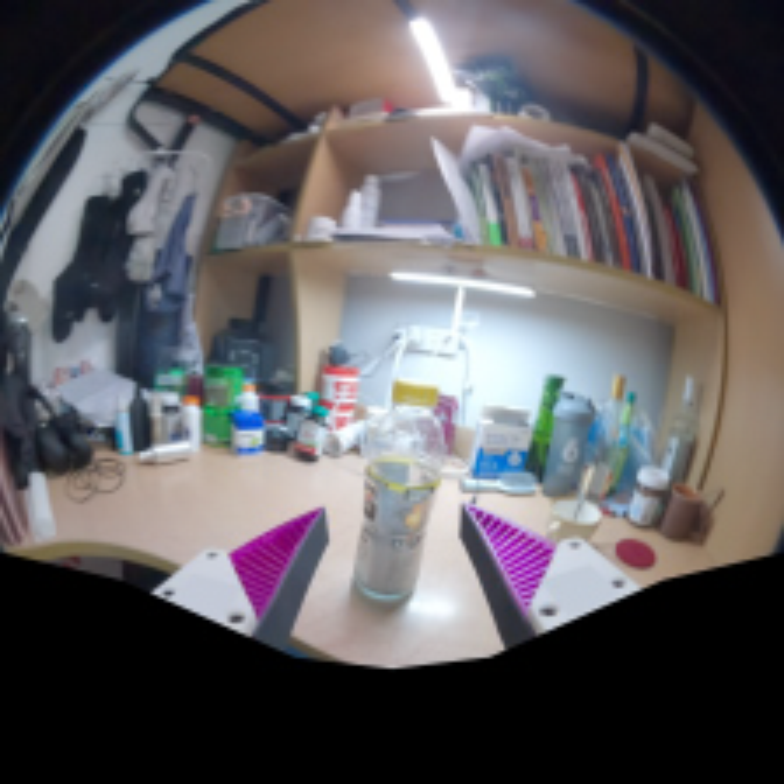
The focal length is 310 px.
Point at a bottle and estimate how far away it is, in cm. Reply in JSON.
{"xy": [404, 449], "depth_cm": 24.8}
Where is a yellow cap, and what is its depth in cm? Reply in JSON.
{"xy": [404, 393], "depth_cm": 26.3}
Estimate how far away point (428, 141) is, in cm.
58.5
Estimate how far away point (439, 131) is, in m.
0.53
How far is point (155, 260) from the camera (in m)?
0.58
